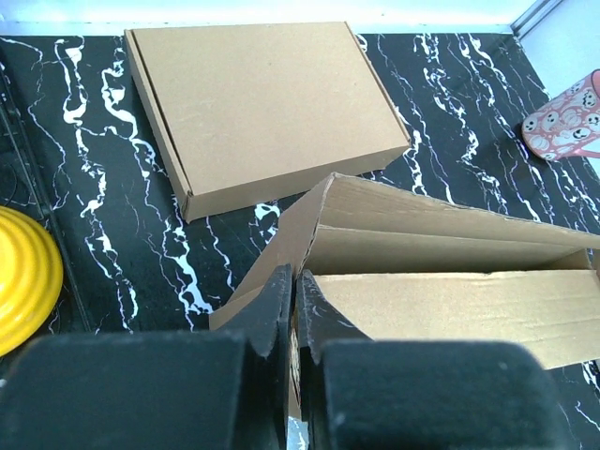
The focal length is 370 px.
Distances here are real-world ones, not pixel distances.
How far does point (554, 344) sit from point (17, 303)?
14.22 inches

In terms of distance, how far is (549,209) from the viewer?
22.04 inches

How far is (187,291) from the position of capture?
0.341 m

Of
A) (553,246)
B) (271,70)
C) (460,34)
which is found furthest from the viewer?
(460,34)

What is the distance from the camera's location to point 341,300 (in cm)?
17.9

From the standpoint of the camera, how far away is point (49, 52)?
1.228 ft

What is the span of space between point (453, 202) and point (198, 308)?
358 millimetres

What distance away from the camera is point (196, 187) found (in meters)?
0.314

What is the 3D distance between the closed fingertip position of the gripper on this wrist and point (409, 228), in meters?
0.087

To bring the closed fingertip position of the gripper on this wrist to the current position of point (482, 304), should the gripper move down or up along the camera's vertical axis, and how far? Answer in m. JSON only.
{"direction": "down", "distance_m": 0.026}

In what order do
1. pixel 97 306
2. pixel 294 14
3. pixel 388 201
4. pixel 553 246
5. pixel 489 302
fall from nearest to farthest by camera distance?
pixel 388 201 → pixel 489 302 → pixel 553 246 → pixel 97 306 → pixel 294 14

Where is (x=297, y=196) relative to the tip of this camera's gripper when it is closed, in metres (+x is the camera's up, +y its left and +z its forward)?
(0.056, 0.002, 0.267)

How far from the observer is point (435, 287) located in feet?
0.685

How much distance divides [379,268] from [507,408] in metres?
0.219

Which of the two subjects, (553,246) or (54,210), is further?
(54,210)

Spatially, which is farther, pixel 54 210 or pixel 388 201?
pixel 54 210

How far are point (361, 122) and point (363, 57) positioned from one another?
98mm

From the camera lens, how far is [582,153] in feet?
1.854

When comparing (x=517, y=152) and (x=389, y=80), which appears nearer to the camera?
(x=389, y=80)

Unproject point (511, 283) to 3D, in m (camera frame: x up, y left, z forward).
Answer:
(-0.036, -0.137, 0.237)

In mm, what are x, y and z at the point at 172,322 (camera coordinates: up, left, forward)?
(-84, 116, 328)

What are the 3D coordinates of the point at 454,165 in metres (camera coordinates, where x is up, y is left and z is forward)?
(0.090, -0.219, 0.521)

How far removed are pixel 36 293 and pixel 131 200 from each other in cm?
12.0

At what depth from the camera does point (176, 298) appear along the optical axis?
1.102ft

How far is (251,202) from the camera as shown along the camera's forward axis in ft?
1.258

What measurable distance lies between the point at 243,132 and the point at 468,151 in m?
0.361

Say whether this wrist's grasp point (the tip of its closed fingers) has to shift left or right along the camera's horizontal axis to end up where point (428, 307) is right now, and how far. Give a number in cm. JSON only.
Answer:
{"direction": "right", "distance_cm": 7.2}
